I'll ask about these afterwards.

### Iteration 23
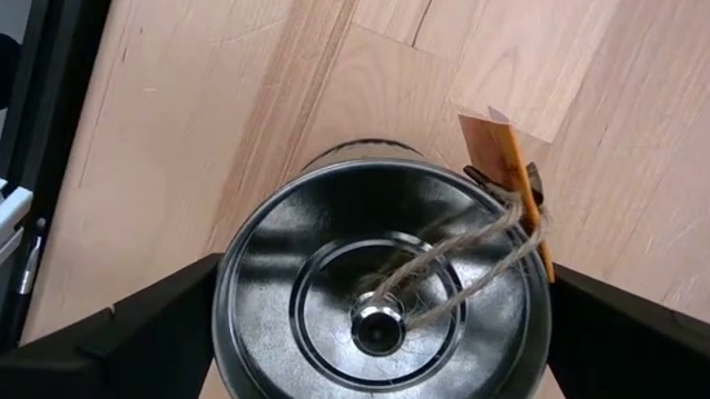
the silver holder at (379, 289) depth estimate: 8 cm
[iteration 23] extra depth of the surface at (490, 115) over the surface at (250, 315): 8 cm

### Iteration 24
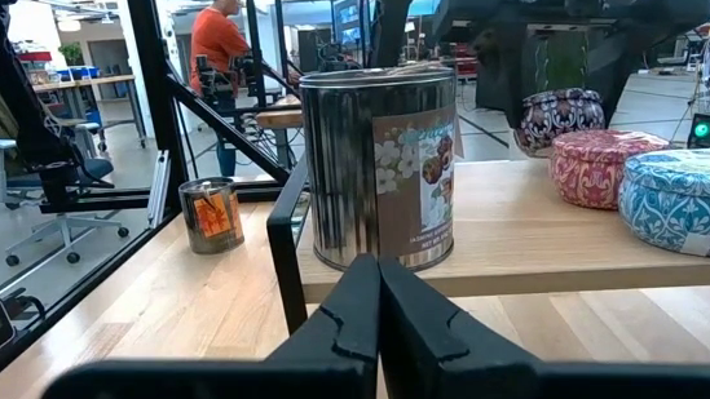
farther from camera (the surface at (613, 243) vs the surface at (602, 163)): the surface at (602, 163)
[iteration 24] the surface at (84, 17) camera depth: 405 cm

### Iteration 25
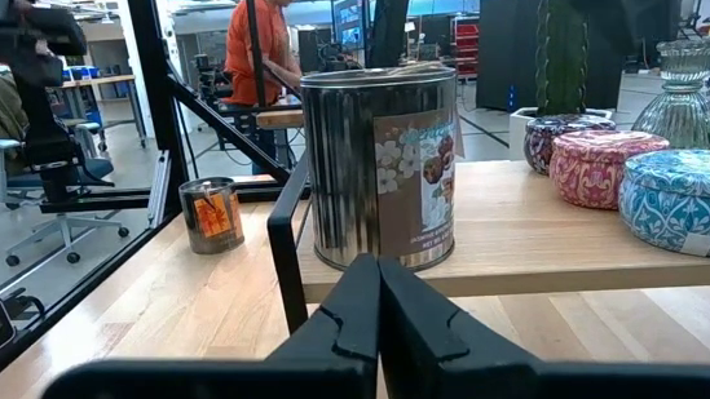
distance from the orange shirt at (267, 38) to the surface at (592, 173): 208 cm
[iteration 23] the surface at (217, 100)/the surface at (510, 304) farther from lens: the surface at (217, 100)
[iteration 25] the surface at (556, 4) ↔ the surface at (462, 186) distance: 42 cm
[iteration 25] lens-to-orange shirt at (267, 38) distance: 209 cm
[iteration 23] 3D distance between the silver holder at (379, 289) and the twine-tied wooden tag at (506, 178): 4 cm
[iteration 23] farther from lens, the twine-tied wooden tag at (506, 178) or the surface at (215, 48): the surface at (215, 48)
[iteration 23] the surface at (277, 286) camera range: 9 cm
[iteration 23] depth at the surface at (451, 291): 9 cm
